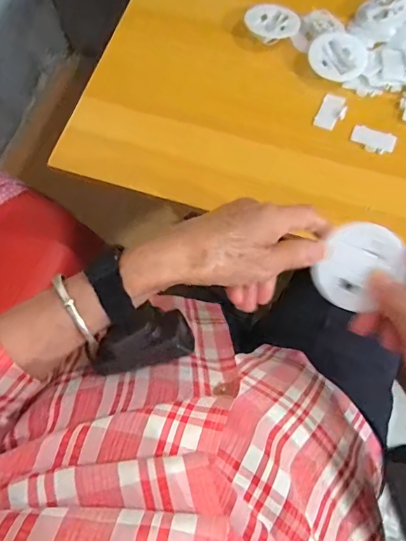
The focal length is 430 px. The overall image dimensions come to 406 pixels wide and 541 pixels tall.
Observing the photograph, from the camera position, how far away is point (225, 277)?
0.286 m

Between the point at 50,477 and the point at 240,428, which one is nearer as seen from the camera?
the point at 50,477

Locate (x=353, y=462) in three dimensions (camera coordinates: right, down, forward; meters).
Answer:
(0.111, 0.142, 0.317)

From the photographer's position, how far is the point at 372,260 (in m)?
0.330

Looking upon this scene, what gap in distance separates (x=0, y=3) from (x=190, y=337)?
969 mm

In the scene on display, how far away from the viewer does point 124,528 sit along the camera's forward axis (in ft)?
0.572

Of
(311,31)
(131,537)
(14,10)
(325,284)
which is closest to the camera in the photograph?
(131,537)

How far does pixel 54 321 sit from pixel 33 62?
1025mm

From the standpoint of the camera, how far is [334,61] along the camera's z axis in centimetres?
50.3

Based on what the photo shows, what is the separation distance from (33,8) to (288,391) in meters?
1.082

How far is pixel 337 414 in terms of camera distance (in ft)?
1.146

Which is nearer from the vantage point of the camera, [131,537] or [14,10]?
[131,537]

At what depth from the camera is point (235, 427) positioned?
28.3 centimetres

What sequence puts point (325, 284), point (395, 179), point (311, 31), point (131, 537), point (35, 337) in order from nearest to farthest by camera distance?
point (131, 537), point (35, 337), point (325, 284), point (395, 179), point (311, 31)

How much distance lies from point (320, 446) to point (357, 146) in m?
0.330

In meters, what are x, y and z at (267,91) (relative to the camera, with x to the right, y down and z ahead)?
(0.076, -0.213, 0.513)

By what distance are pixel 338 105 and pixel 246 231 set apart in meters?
0.292

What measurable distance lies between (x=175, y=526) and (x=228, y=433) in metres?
0.106

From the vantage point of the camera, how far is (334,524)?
0.925ft

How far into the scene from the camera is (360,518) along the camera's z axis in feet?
0.975

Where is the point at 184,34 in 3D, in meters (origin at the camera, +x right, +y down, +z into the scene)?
(-0.023, -0.296, 0.540)

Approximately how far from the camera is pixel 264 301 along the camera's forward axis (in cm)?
36.0

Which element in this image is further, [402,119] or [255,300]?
[402,119]
